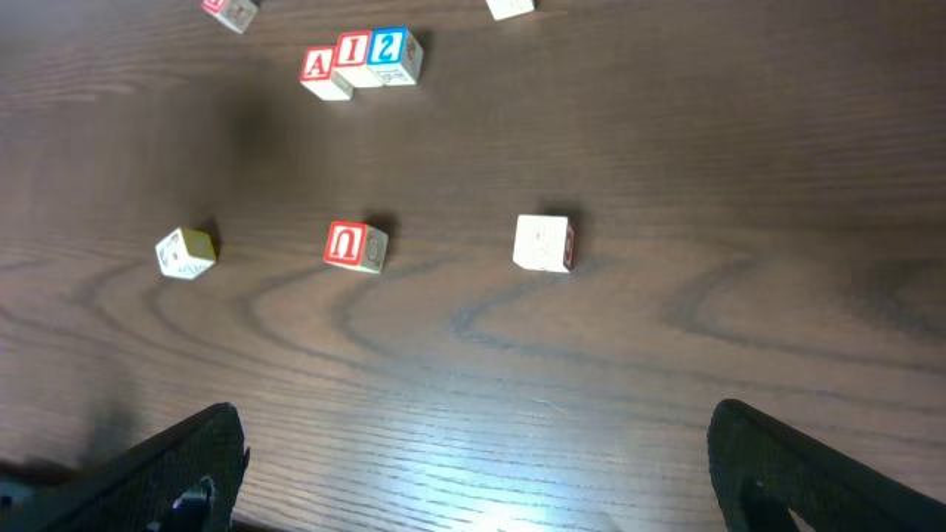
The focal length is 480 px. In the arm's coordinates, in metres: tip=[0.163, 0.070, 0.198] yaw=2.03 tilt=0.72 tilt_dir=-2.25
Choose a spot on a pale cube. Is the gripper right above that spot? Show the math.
Pale cube: pixel (395, 56)
Where the gripper would land: (592, 391)
Error right in the image ~ -0.123 m
Error up in the image ~ 0.234 m
Image right, in the arm's axes = (cos(yaw), sin(yaw)) = (cos(2.03), sin(2.03)) = (-0.443, 0.896)
Image up, in the arm's axes = (-sin(yaw), cos(yaw)) = (-0.896, -0.443)
Move = error right * image right + error up * image up = -0.123 * (-0.443, 0.896) + 0.234 * (-0.896, -0.443) = (-0.155, -0.214) m
New position = tip + move = (0.163, 0.070) + (-0.155, -0.214) = (0.008, -0.144) m
Length of the move = sqrt((-0.155)**2 + (-0.214)**2) = 0.264 m
Lined up (within 0.02 m)? 0.264 >= 0.02, so no
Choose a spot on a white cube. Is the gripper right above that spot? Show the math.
White cube: pixel (543, 249)
Where the gripper would land: (592, 391)
Error right in the image ~ -0.021 m
Error up in the image ~ 0.083 m
Image right, in the arm's axes = (cos(yaw), sin(yaw)) = (cos(2.03), sin(2.03)) = (-0.443, 0.896)
Image up, in the arm's axes = (-sin(yaw), cos(yaw)) = (-0.896, -0.443)
Move = error right * image right + error up * image up = -0.021 * (-0.443, 0.896) + 0.083 * (-0.896, -0.443) = (-0.065, -0.056) m
New position = tip + move = (0.163, 0.070) + (-0.065, -0.056) = (0.098, 0.014) m
Length of the move = sqrt((-0.065)**2 + (-0.056)**2) = 0.086 m
Lined up (within 0.02 m)? 0.086 >= 0.02, so no
